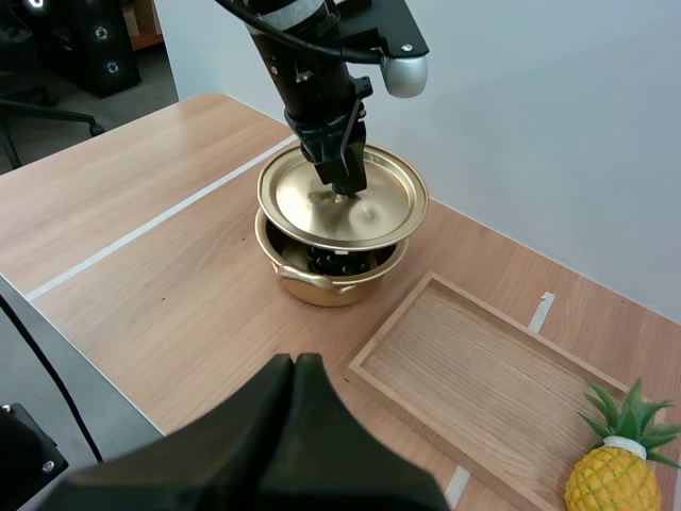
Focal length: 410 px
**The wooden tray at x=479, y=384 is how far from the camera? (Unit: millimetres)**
404 millimeters

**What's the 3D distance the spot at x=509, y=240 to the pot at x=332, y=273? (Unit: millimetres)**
284 millimeters

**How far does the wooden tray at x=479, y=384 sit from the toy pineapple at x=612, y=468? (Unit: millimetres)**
124 millimeters

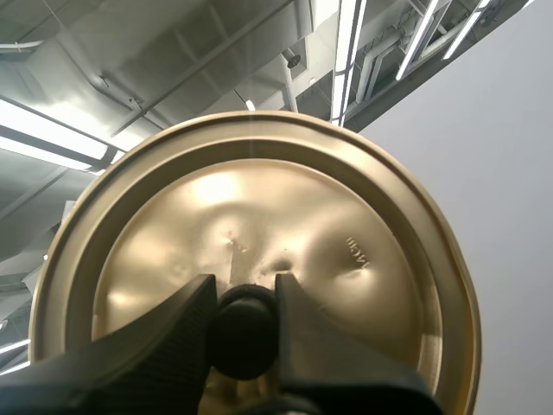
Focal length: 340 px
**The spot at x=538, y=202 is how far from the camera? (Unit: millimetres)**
298 millimeters

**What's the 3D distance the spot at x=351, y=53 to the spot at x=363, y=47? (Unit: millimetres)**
439 millimeters

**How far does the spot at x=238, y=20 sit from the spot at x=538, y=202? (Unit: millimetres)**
1043 millimeters

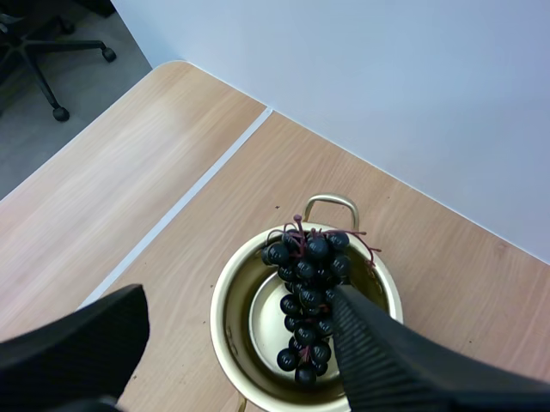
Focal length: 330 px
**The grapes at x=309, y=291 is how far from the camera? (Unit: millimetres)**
280 millimeters

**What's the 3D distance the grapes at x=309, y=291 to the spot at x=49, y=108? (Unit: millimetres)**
1744 millimeters

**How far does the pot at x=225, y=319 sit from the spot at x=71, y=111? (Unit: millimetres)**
1597 millimeters

